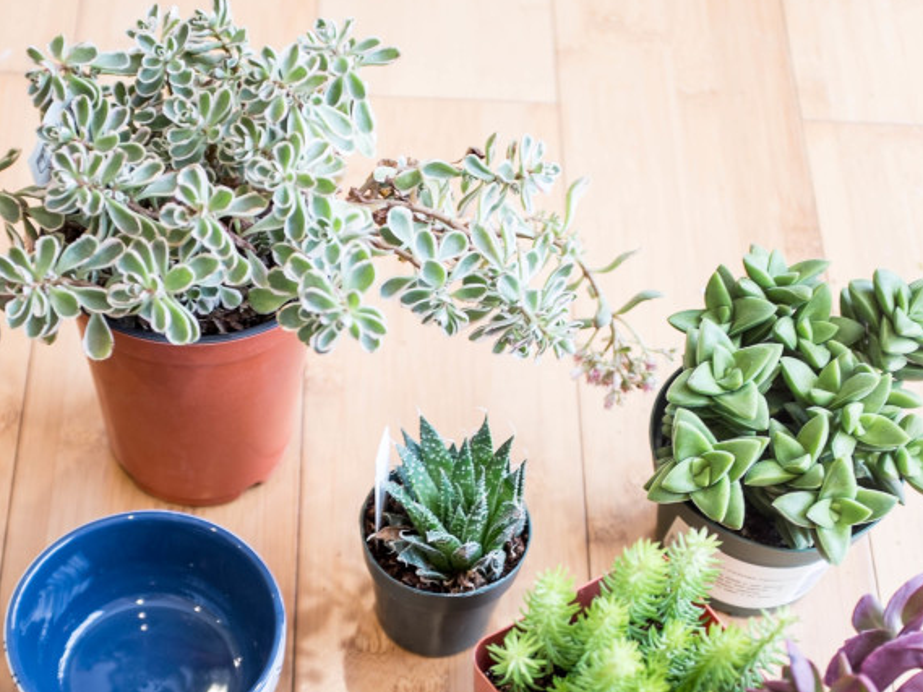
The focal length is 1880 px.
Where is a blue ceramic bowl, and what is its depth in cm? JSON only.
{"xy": [145, 642], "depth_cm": 78.1}
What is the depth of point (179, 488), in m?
0.81
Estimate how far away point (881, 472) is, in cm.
71.6
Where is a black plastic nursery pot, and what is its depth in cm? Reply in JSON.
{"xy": [740, 553], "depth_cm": 73.7}
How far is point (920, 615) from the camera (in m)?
0.64
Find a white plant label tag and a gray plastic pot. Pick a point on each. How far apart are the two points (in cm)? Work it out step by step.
White plant label tag: at (755, 576), depth ≈ 74.8 cm
Gray plastic pot: at (433, 608), depth ≈ 73.9 cm
Gap in the image plane ≈ 12.9 cm
Depth gap = 74.8 - 73.9 = 0.9 cm
Total distance = √(gap in the image plane² + depth gap²) = √(12.9² + 0.9²) = 12.9 cm
